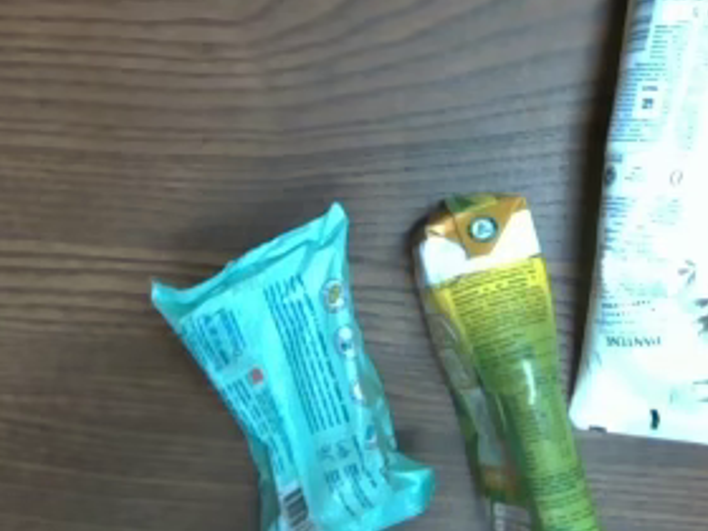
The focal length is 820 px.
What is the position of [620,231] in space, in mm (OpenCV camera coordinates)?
(98, -13, 302)

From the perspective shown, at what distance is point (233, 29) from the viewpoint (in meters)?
0.35

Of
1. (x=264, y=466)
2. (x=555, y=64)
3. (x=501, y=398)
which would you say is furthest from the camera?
(x=555, y=64)

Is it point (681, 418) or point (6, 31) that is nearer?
point (681, 418)

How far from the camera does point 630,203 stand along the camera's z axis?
0.30m

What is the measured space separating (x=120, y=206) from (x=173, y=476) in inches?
4.62

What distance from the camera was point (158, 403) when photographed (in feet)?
1.15

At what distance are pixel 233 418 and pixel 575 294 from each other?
153 millimetres

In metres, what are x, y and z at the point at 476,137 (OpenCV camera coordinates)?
(0.052, -0.054, 0.347)

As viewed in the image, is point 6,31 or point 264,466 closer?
point 264,466

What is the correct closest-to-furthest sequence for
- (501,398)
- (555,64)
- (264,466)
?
1. (501,398)
2. (264,466)
3. (555,64)

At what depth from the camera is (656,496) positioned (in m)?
0.34

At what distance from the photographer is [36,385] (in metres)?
0.35

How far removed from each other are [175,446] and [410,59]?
0.19 m

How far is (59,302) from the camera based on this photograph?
35.2cm

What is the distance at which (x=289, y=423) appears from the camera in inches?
12.40

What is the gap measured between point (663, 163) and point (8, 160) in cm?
26.7

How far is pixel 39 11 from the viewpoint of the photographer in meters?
0.36

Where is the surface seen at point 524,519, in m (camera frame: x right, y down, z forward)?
(0.060, 0.090, 0.286)

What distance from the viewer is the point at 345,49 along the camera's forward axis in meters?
0.35

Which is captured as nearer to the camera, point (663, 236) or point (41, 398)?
point (663, 236)

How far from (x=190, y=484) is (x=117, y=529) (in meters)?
0.04

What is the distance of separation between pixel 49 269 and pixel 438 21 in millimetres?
196
